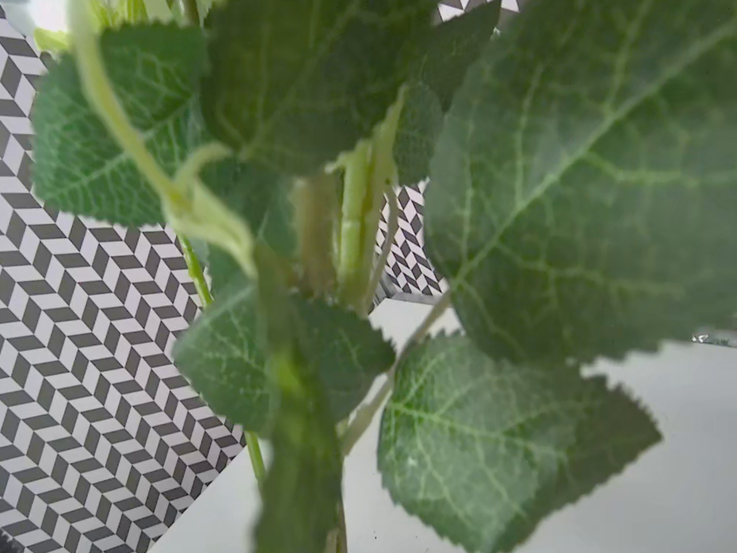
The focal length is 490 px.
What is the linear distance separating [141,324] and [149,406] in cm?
11.7

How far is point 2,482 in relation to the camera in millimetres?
522

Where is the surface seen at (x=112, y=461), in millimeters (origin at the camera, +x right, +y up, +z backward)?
(-358, -241, -616)

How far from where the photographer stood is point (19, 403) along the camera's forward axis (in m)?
0.526

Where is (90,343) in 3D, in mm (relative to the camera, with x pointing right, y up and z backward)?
(-360, -81, -577)

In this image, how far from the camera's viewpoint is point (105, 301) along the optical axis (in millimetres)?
584

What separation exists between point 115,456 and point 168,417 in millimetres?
87

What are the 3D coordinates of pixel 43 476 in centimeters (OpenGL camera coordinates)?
(-42.0, -24.1, -55.5)

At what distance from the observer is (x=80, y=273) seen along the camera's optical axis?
0.559 metres

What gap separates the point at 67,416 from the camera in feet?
1.865

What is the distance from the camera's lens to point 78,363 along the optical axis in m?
0.570

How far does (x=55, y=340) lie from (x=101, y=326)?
0.189ft

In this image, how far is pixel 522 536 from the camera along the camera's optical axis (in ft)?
0.270

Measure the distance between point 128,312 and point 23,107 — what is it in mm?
252

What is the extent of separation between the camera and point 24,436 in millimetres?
534

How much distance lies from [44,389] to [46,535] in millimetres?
195

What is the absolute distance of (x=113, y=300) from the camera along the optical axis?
591 mm
